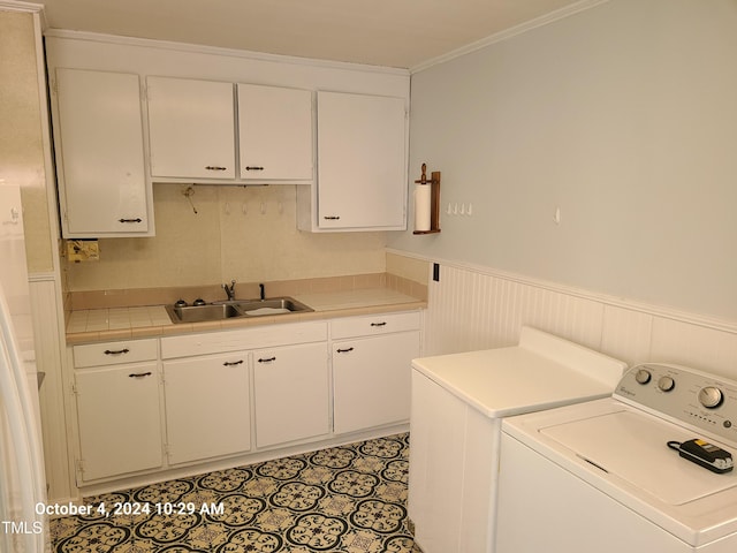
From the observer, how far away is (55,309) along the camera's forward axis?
102 inches

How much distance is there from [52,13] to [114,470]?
2283 mm

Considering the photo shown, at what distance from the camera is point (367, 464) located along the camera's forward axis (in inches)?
125

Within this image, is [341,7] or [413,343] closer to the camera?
[341,7]

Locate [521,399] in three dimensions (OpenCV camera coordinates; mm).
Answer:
(557, 448, 1938)

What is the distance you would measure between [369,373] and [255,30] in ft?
6.82

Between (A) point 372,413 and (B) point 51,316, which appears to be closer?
(B) point 51,316

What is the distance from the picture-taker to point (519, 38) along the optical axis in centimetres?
259

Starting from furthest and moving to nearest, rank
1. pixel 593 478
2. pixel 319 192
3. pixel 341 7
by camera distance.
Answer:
pixel 319 192, pixel 341 7, pixel 593 478

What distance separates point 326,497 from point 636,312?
1.80 m

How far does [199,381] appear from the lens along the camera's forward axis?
2953mm

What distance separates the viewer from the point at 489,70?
2807mm

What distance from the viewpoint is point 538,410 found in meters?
1.91

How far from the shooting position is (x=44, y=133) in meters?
2.49

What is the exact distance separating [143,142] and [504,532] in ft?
8.44

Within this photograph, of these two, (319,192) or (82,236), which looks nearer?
(82,236)

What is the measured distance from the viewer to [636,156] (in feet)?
6.70

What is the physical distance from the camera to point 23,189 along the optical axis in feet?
8.16

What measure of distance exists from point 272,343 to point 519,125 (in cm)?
181

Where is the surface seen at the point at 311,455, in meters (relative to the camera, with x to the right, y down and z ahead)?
(-0.35, 1.11, 3.29)

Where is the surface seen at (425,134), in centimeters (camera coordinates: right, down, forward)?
(37, -91, 341)

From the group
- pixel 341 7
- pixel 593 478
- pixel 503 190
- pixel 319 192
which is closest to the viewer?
pixel 593 478

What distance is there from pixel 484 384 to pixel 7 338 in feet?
5.20
